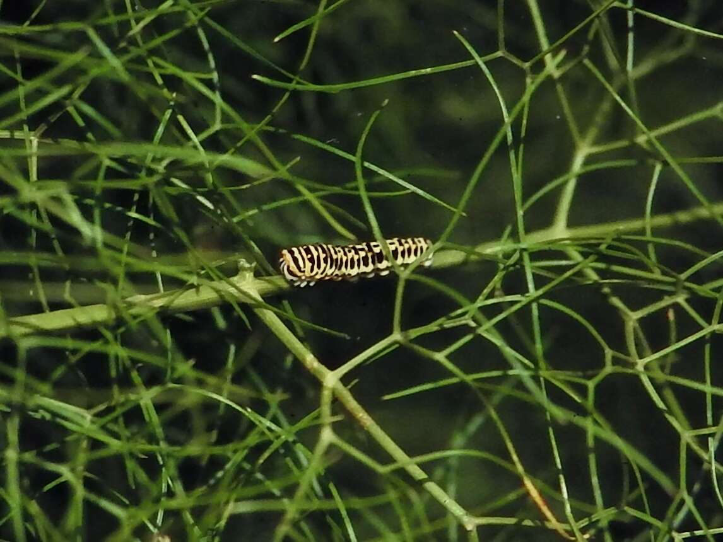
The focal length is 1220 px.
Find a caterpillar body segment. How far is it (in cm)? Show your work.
Location: (349, 260)
Opposite edges: (280, 267), (430, 250)
Apparent size = sqrt((430 - 280)^2 + (267 - 250)^2) = 151 px
True size: about 2.5 cm
Depth = focal length * true size / apparent size = 1220 * 2.5 / 151 = 20.2 cm
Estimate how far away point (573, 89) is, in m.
0.22
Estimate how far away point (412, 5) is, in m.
0.22
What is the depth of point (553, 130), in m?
0.23
